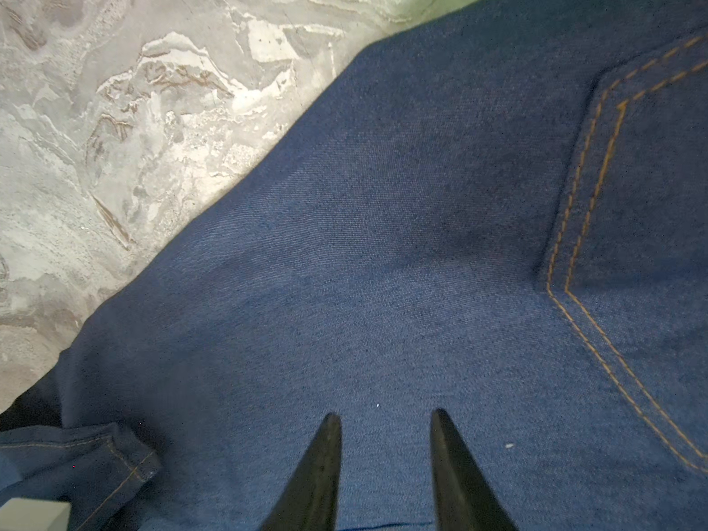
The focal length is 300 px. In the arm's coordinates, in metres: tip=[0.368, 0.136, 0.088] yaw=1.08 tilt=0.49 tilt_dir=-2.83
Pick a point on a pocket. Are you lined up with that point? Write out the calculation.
Pocket: pixel (694, 225)
Where the gripper would land: (423, 346)
Gap right in the image ≈ 0.090 m
Gap up in the image ≈ 0.058 m
Image right, in the arm's axes = (cos(yaw), sin(yaw)) = (cos(1.08), sin(1.08)) = (0.471, 0.882)
Image up, in the arm's axes = (-sin(yaw), cos(yaw)) = (-0.882, 0.471)
Move = gap right · image right + gap up · image up = 0.090 · (0.471, 0.882) + 0.058 · (-0.882, 0.471) = (-0.009, 0.107) m
Goal = tip + move = (0.368, 0.136) + (-0.009, 0.107) = (0.359, 0.243) m
Length of the move = √((-0.009)² + 0.107²) = 0.107 m
Lined up (within 0.02 m)? 0.107 ≥ 0.02, so no
